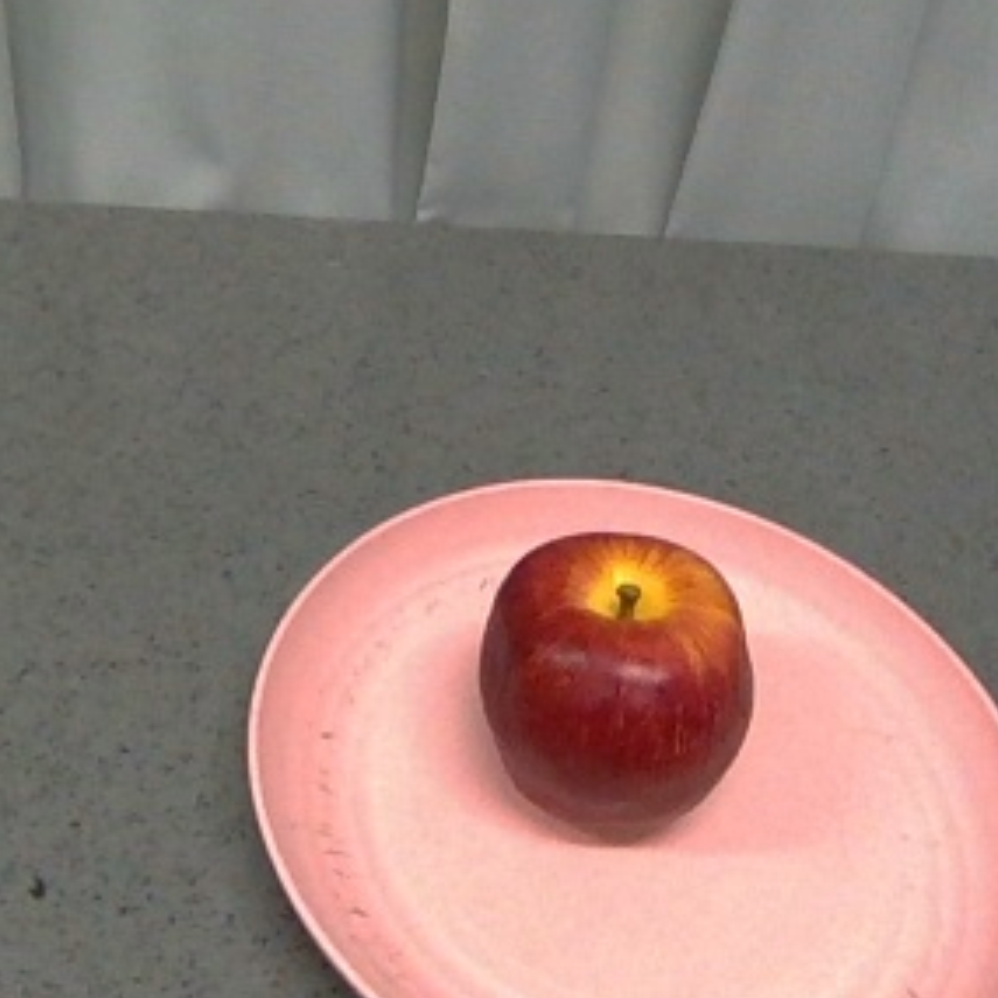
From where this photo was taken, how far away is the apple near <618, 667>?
0.365 metres.
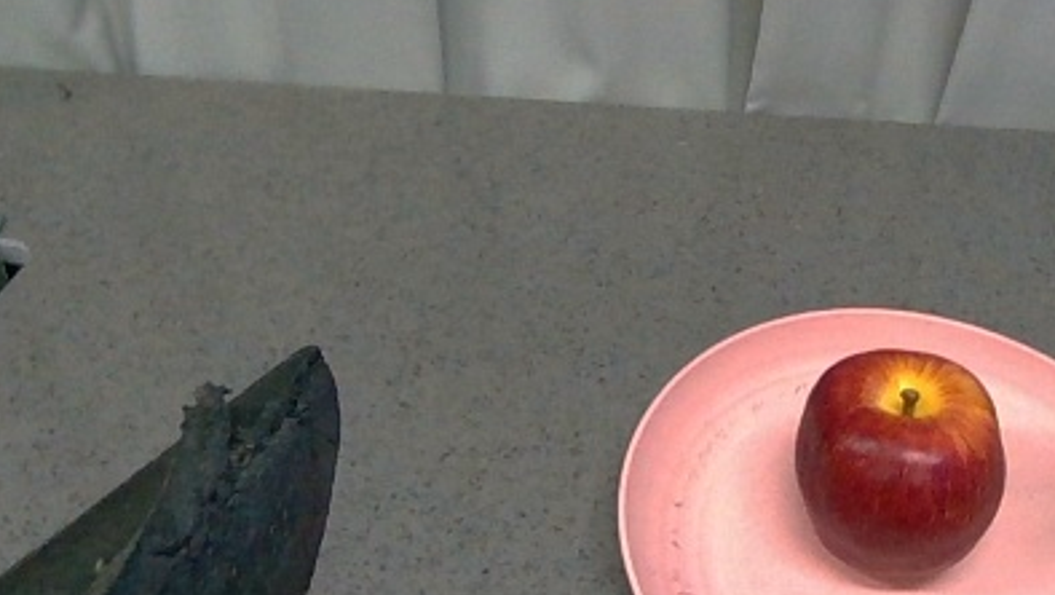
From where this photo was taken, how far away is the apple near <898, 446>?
0.365 metres.
